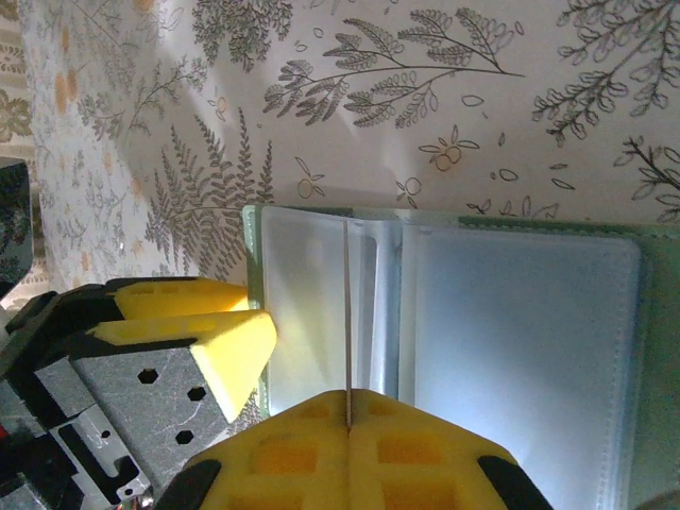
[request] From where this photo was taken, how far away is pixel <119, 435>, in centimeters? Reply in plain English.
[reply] In camera coordinates, pixel <119, 435> has a depth of 13.9cm.
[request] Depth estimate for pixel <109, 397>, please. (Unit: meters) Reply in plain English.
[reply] Pixel <109, 397> lies at roughly 0.134m from the camera.
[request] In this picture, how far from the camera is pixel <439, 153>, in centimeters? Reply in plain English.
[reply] From the viewpoint of this photo, pixel <439, 153> is 12.5cm away.
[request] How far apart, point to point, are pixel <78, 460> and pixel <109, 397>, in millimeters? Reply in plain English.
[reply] The straight-line distance between pixel <78, 460> and pixel <109, 397> is 26mm.
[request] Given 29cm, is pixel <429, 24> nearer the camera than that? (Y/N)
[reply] Y
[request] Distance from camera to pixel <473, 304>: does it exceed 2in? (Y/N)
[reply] Y
